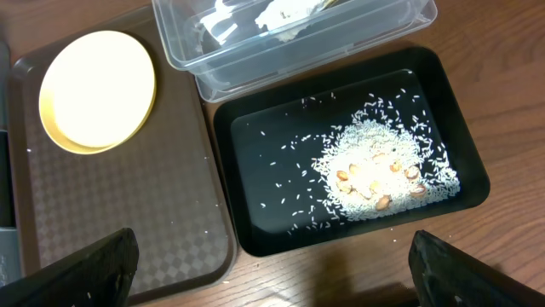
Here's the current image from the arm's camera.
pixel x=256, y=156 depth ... 36 cm
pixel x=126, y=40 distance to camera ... 41 cm
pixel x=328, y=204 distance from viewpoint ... 33 cm
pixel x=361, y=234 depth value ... 31 cm
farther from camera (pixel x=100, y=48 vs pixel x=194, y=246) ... pixel x=100, y=48
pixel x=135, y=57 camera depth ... 40 cm
